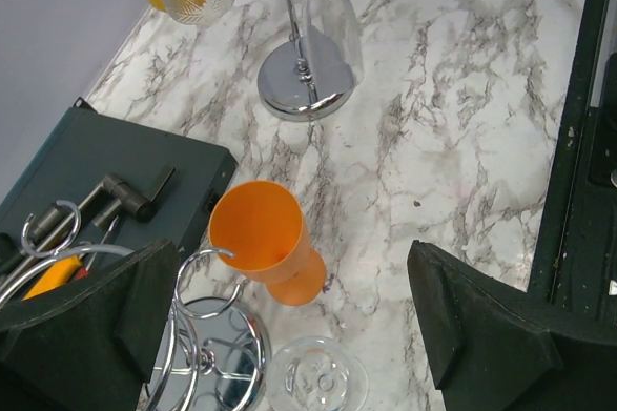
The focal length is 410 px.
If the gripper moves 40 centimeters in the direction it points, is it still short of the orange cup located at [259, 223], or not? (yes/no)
no
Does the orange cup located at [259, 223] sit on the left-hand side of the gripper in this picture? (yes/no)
yes
